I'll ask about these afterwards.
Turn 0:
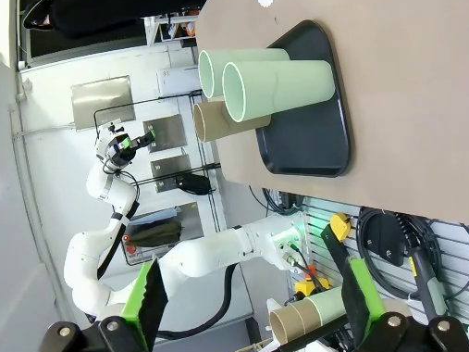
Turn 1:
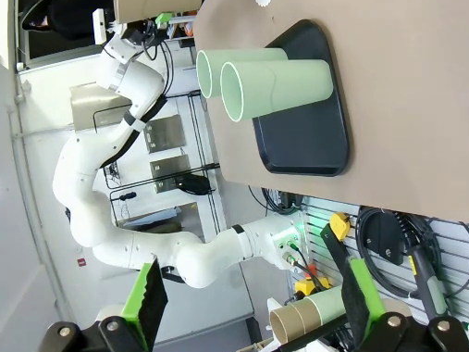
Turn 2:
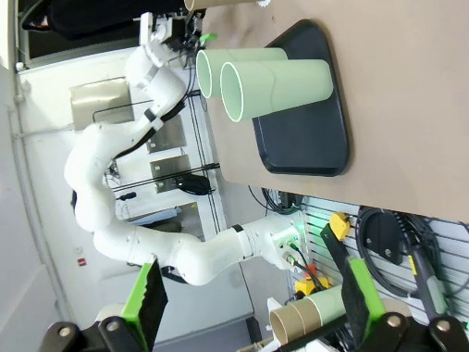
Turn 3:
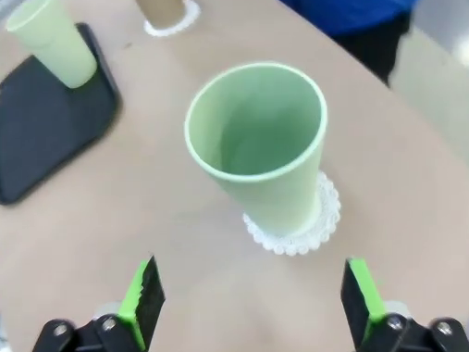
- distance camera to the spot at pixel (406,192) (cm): 31
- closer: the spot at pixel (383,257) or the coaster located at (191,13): spot at pixel (383,257)
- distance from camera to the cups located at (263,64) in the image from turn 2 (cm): 45
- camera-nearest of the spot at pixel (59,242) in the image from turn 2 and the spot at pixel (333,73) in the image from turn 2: spot at pixel (333,73) in the image from turn 2
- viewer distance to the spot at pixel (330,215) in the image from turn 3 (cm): 32
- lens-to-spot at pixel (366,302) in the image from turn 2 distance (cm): 10
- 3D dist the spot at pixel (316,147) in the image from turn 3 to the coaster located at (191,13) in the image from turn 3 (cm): 43
